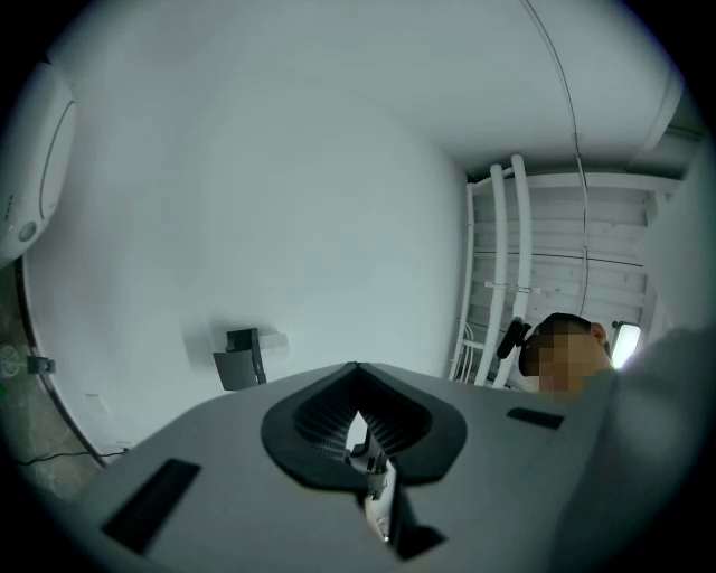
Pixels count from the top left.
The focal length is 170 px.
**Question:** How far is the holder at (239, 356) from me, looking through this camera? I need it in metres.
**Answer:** 0.377

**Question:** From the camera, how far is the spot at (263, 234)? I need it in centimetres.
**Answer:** 44.9

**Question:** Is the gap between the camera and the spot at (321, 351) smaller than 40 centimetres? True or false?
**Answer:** false

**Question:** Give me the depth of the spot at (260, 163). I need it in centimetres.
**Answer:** 39.9

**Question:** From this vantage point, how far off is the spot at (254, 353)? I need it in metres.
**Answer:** 0.402

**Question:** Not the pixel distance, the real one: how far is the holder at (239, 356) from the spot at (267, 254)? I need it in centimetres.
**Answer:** 30.0

